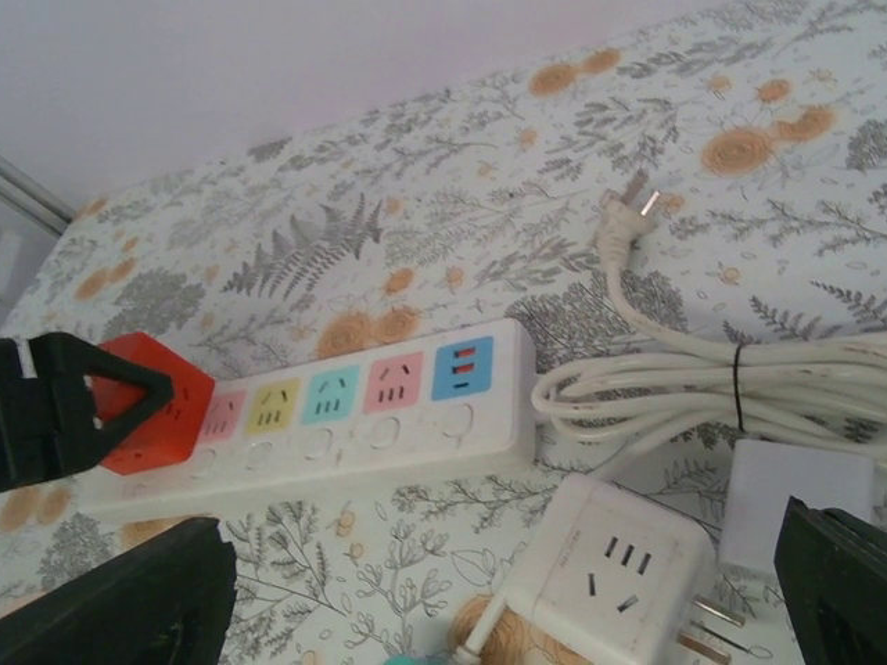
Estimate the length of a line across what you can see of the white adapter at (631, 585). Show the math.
True span ≈ 5.7 cm
Edges: (532, 541), (687, 611)
Span in the image = √((687 − 532)² + (611 − 541)²) = 170 px
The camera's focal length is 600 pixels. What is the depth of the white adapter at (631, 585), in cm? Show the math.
Distance = focal length × true span ÷ span in the image = 600 × 5.7 ÷ 170 = 20.1 cm
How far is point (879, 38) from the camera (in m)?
0.365
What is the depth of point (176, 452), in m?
0.350
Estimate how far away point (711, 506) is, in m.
0.258
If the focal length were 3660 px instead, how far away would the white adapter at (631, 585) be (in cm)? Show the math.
Distance = focal length × true span ÷ span in the image = 3660 × 5.7 ÷ 170 = 122.7 cm
